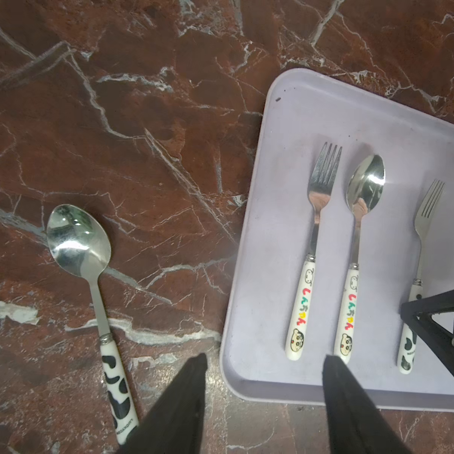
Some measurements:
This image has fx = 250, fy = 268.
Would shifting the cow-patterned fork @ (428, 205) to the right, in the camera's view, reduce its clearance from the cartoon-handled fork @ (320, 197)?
no

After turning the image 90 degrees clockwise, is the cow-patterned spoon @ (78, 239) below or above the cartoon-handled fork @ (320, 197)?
above

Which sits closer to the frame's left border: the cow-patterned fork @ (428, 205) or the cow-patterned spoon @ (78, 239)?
the cow-patterned spoon

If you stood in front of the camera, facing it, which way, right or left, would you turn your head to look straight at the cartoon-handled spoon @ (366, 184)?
left

